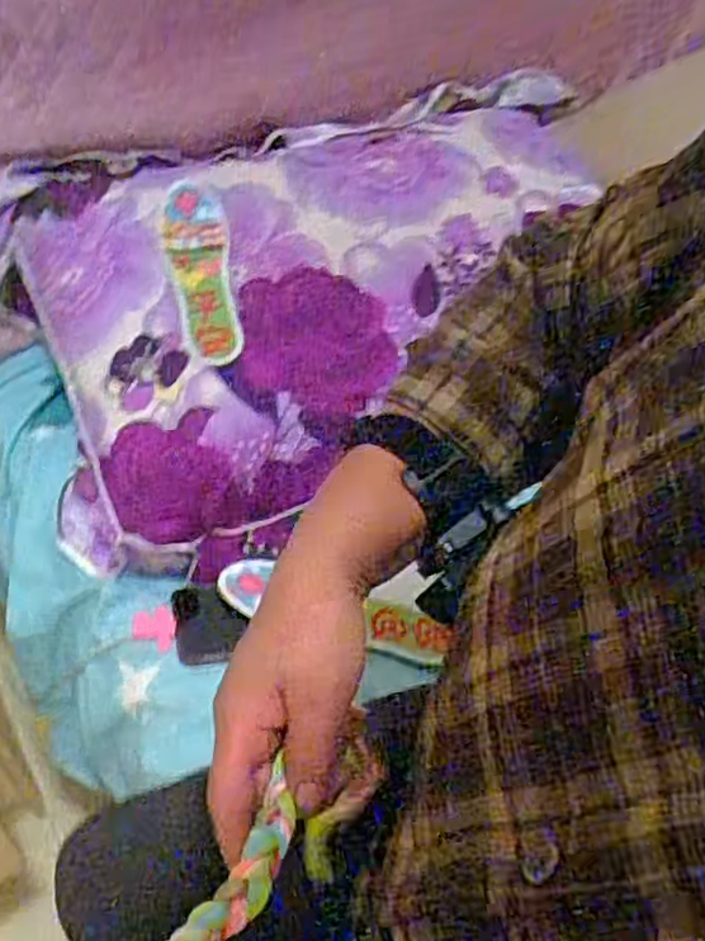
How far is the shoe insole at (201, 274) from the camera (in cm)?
82.8
